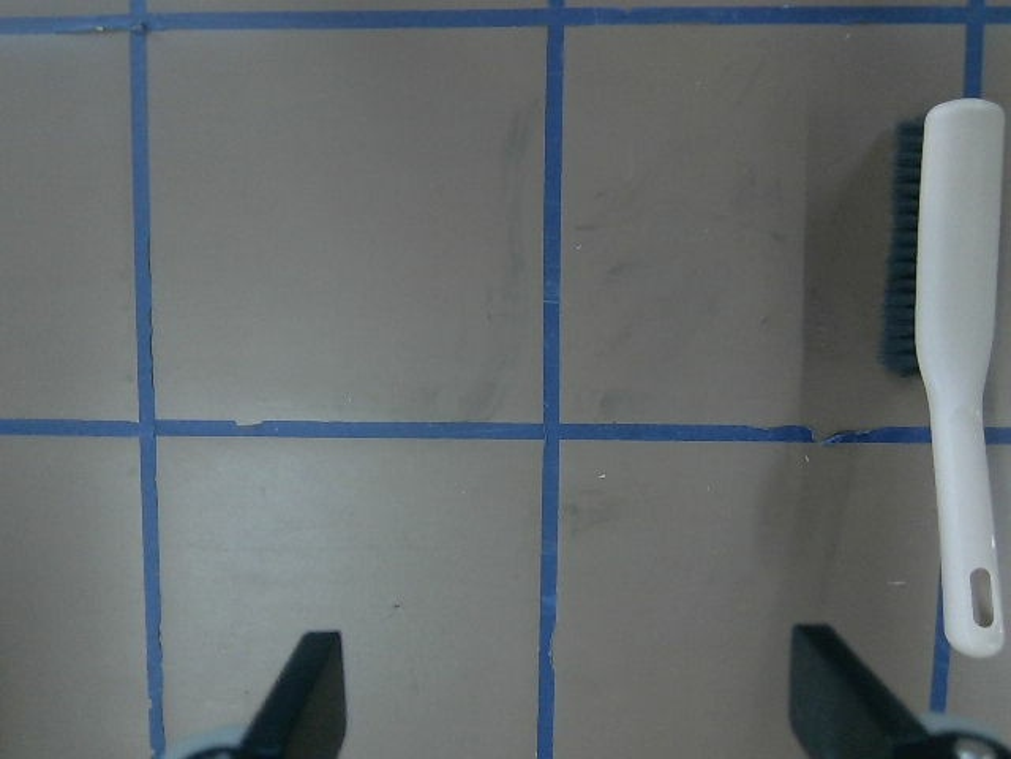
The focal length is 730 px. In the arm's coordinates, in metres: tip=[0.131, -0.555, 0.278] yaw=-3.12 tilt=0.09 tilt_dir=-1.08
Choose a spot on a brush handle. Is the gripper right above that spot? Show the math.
Brush handle: at (964, 130)
Where the gripper would land: (549, 468)
Offset right in the image: about 0.210 m
Offset up in the image: about 0.176 m
Image right, in the arm's axes = (cos(yaw), sin(yaw)) = (cos(-3.12), sin(-3.12)) = (-1.000, -0.022)
Image up, in the arm's axes = (-sin(yaw), cos(yaw)) = (0.022, -1.000)
Move = offset right * image right + offset up * image up = 0.210 * (-1.000, -0.022) + 0.176 * (0.022, -1.000) = (-0.206, -0.181) m
Target = tip + move = (0.131, -0.555) + (-0.206, -0.181) = (-0.075, -0.736) m
Distance to move = sqrt((-0.206)^2 + (-0.181)^2) = 0.274 m
Lined up (within 0.02 m)? 0.274 >= 0.02, so no
